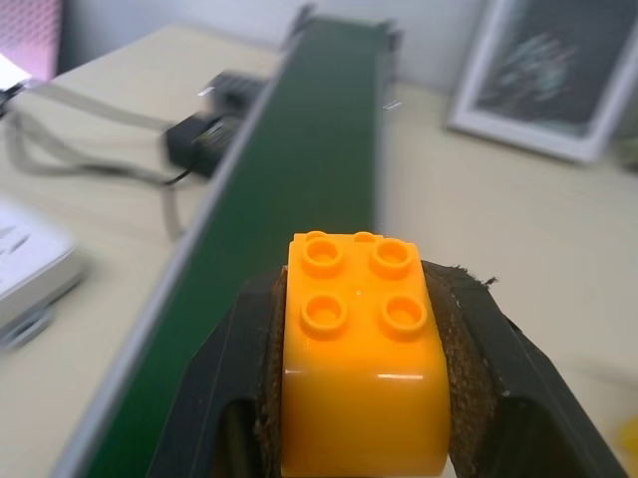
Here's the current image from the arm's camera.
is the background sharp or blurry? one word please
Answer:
blurry
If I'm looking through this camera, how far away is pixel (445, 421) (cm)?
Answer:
7.2
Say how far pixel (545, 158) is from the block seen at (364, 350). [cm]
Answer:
49.0
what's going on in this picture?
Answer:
a dark gripper is holding an orange toy brick with four round studs over a pale tabletop, with a green conveyor-like strip, some cables and a framed item blurred behind it.
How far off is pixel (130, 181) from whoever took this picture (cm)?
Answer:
33.3
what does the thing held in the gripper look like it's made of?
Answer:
shiny plastic
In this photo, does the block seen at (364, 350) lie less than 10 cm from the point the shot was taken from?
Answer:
Yes
